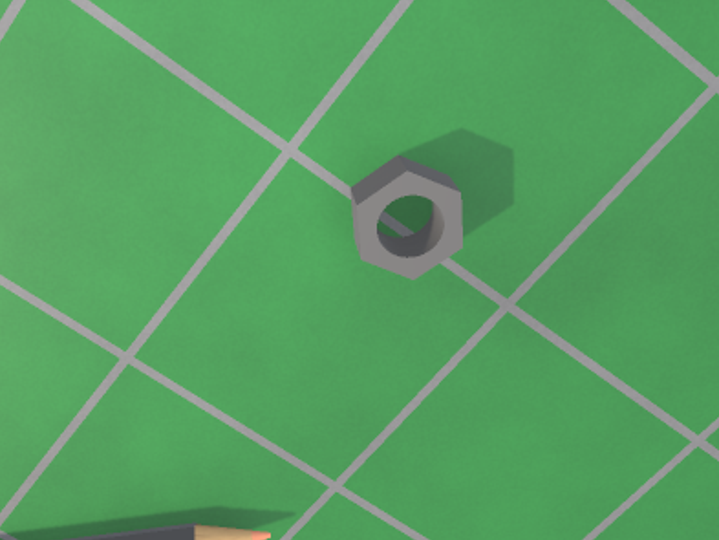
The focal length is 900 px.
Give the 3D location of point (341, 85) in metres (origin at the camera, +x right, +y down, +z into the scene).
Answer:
(-0.004, -0.035, 0.170)

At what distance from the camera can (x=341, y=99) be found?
171 mm

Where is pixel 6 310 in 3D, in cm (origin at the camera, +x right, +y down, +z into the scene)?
(-7.3, 0.9, 18.0)

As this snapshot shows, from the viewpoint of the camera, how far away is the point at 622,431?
21.1cm

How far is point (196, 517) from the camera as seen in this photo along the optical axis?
20.7 centimetres

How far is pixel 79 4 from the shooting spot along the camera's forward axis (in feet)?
0.515

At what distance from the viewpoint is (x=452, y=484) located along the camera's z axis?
21.2 centimetres

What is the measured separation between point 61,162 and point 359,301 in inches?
2.63

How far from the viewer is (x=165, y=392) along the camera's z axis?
19.2 centimetres

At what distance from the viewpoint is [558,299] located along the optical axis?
19.5 cm

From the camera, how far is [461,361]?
0.651ft

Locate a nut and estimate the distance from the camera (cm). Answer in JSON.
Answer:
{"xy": [421, 242], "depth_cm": 18.0}
